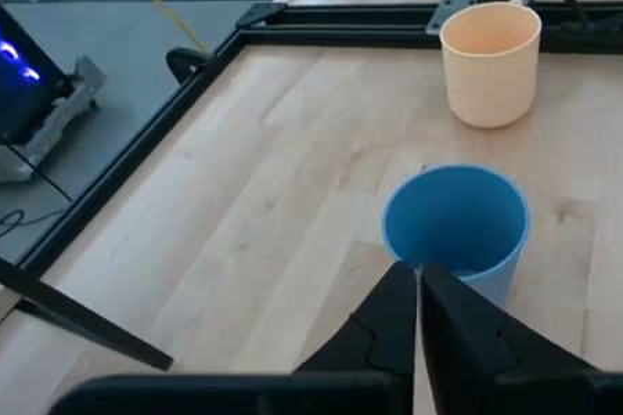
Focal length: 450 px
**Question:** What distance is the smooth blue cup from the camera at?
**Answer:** The camera is 29.6 cm from the smooth blue cup.

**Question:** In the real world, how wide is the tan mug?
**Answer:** Something like 7.8 cm.

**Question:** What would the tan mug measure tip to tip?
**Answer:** I'd guess 11.4 cm.

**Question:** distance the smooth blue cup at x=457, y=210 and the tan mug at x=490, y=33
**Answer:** Best guess: 21.6 cm.

